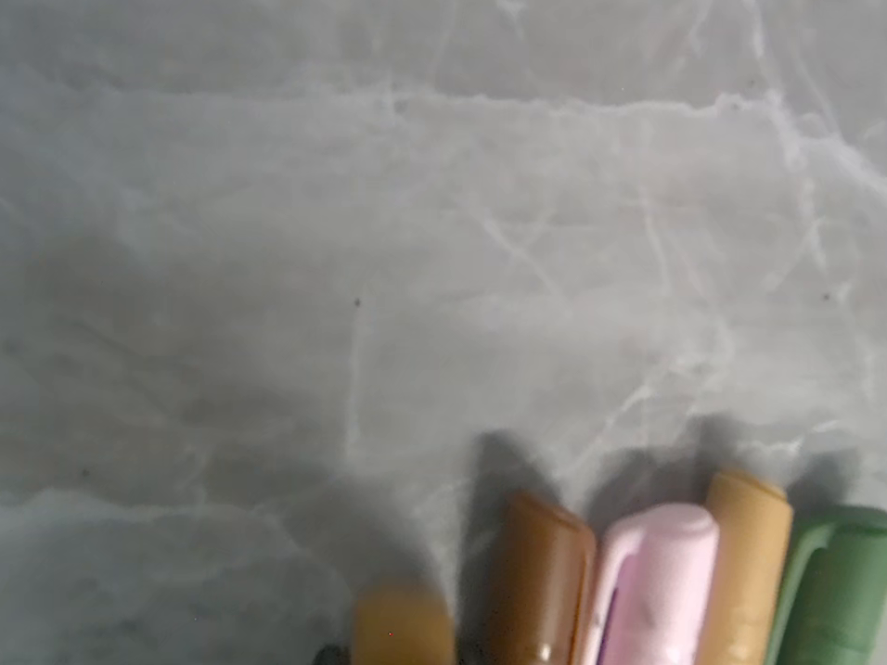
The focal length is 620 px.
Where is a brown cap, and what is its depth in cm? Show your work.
Location: (542, 575)
Opposite edges: (486, 633), (573, 648)
Size in the image = √((573 - 486)² + (648 - 633)²) = 88 px
Actual size ≈ 1.3 cm
Depth = focal length · actual size / size in the image = 620 · 1.3 / 88 = 9.2 cm
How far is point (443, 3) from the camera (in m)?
0.090
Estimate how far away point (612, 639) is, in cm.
9.9
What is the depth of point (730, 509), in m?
0.101
